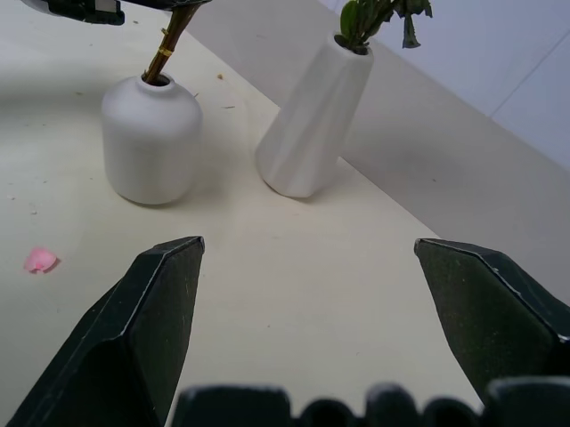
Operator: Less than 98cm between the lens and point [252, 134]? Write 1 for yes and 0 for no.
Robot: 1
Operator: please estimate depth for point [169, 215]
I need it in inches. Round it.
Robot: I'd estimate 12in.
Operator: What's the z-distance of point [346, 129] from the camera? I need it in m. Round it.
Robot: 0.31m or so.
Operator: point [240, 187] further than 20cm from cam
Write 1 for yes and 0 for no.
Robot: 1
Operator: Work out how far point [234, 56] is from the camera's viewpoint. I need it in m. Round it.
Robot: 0.51m from the camera.
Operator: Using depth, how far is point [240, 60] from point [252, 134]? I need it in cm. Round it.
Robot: Straight line: 17cm.
